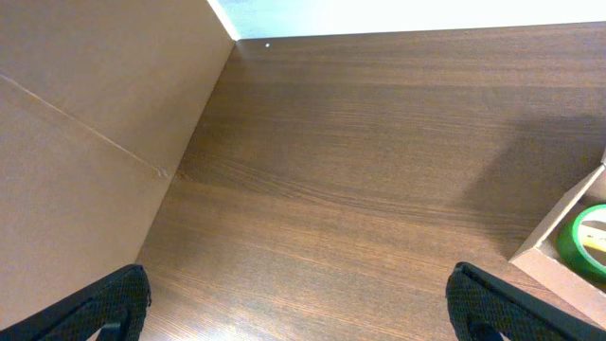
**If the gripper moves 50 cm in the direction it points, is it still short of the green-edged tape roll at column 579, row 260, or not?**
no

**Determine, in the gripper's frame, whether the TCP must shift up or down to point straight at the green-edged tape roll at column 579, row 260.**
down

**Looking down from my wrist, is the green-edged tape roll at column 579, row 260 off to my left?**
no

